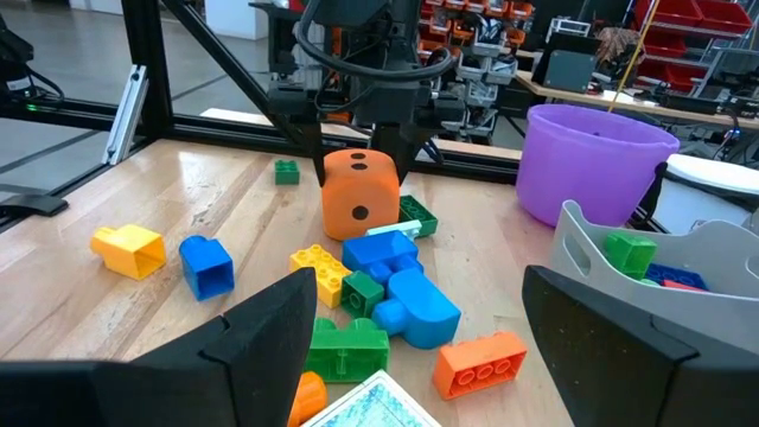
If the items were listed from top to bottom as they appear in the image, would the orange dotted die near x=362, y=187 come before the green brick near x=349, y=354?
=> yes
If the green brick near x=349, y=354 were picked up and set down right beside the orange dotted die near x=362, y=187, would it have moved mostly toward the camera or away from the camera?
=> away from the camera
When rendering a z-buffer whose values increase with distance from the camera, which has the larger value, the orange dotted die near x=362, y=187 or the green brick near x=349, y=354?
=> the orange dotted die
